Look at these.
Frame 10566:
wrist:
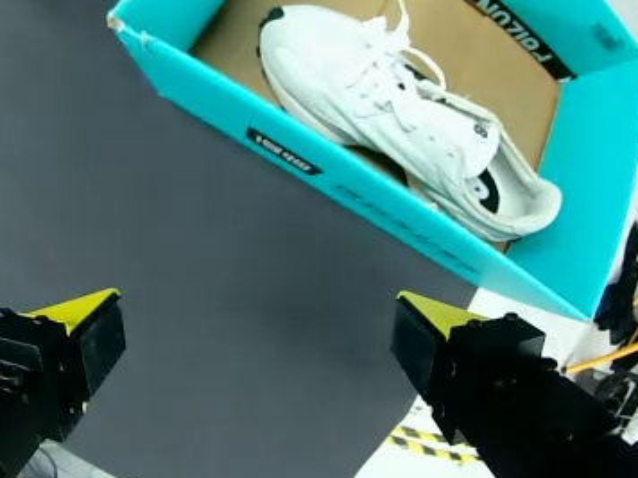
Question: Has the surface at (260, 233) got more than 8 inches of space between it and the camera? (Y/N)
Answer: Y

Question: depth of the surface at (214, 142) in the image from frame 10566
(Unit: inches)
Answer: Approximately 12.6 inches

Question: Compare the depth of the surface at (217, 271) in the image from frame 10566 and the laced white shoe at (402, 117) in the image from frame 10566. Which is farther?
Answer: The surface at (217, 271) in the image from frame 10566

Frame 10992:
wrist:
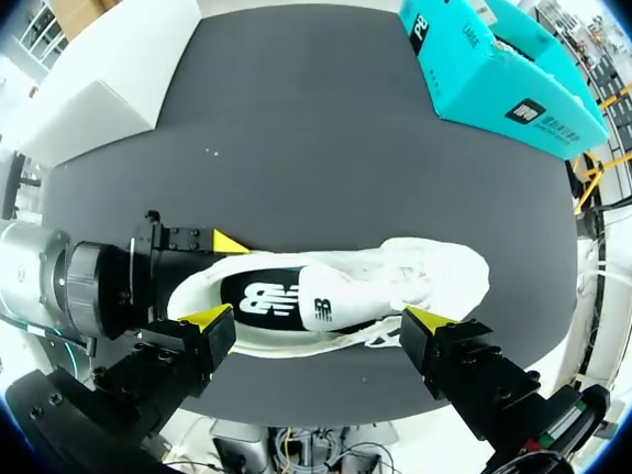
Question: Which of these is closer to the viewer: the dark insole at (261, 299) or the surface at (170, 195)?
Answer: The dark insole at (261, 299)

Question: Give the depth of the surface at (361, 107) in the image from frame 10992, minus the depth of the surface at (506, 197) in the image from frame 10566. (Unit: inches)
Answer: -3.1 inches

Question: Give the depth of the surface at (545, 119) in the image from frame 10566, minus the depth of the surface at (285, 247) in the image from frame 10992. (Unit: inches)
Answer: 6.0 inches

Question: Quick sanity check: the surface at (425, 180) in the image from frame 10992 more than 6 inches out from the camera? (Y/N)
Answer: Y

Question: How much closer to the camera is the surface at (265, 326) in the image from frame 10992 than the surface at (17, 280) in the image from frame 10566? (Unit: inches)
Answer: 3.6 inches

